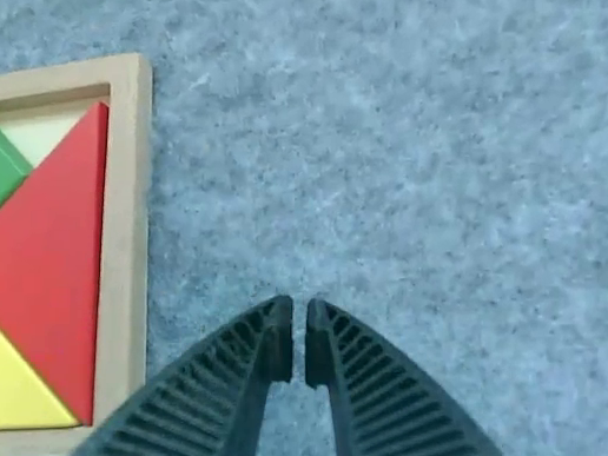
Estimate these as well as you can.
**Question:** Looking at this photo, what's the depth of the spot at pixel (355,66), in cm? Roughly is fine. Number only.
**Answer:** 16

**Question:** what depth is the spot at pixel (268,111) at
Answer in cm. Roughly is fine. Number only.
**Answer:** 16

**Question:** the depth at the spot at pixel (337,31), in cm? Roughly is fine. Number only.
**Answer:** 16

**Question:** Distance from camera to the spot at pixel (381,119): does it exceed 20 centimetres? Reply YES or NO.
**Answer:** NO

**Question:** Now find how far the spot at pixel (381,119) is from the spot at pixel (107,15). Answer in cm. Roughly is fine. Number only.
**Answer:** 11

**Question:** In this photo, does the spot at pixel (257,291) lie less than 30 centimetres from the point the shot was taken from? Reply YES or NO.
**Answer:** YES

